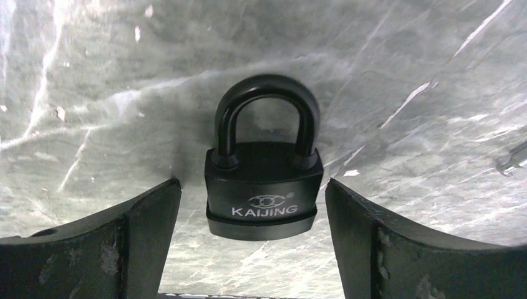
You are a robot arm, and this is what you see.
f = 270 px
Is 5 cm more than the distance from the fingertips to the black padlock? Return a boolean.
True
